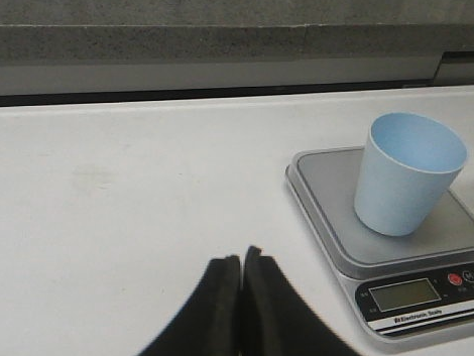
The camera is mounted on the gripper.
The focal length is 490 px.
**Question:** Would the scale at <434, 282> appear on the left or right if this photo were shown unmirrored?
A) left
B) right
**Answer:** B)

**Question:** Would the cup be on the left or right hand side of a person facing the camera head-on?
A) left
B) right
**Answer:** A)

